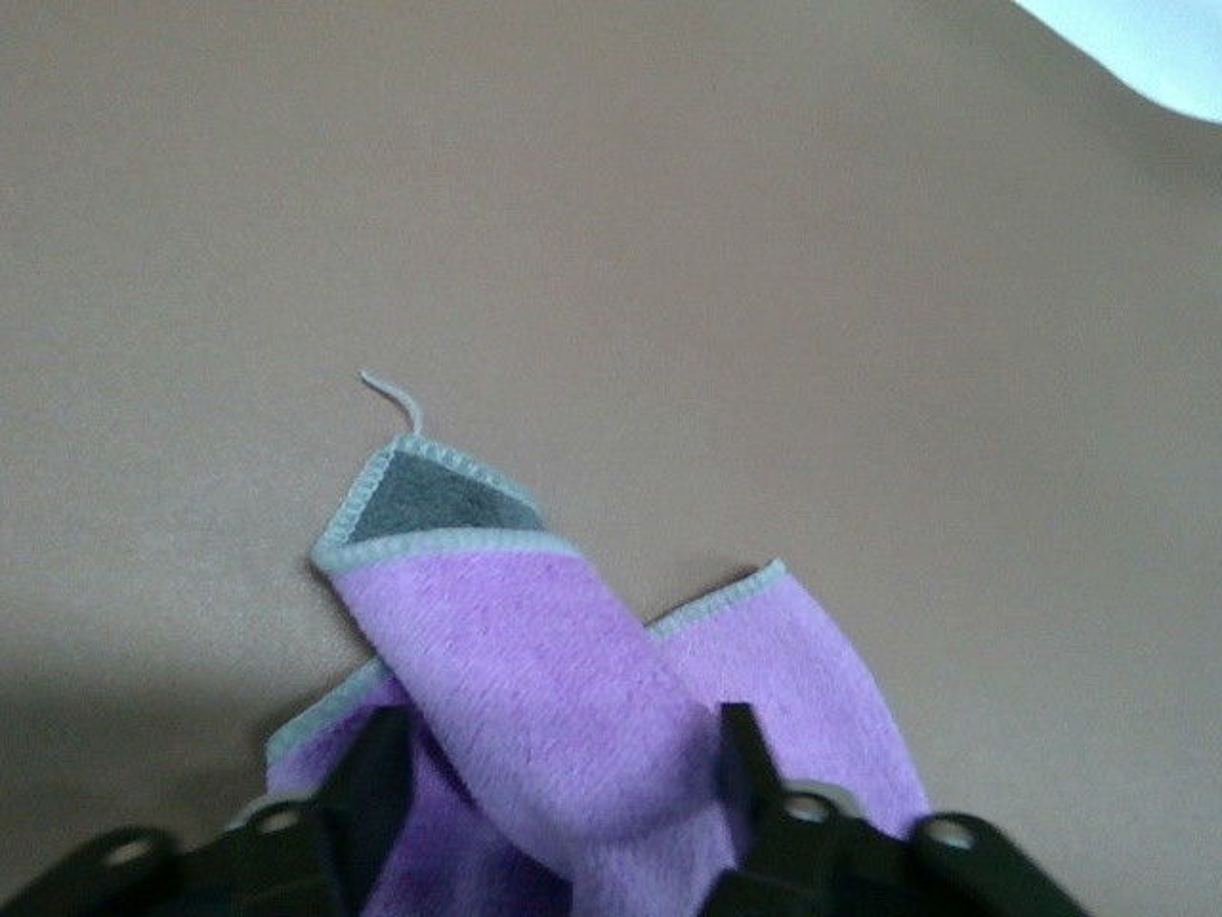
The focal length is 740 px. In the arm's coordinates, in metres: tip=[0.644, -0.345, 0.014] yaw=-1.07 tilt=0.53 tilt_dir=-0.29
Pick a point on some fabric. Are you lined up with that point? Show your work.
Fabric: at (566, 736)
Where the gripper would land: (566, 730)
Gap right in the picture ≈ -0.008 m
Gap up in the picture ≈ 0.001 m
Picture right, in the arm's axes = (cos(yaw), sin(yaw)) = (cos(-1.07), sin(-1.07)) = (0.480, -0.877)
Picture up, in the arm's axes = (-sin(yaw), cos(yaw)) = (0.877, 0.480)
Move = gap right × picture right + gap up × picture up = -0.008 × (0.480, -0.877) + 0.001 × (0.877, 0.480) = (-0.003, 0.007) m
Goal = tip + move = (0.644, -0.345) + (-0.003, 0.007) = (0.641, -0.338) m
Distance to move = √((-0.003)² + 0.007²) = 0.008 m
Lined up (within 0.02 m)? 0.008 < 0.02, so yes
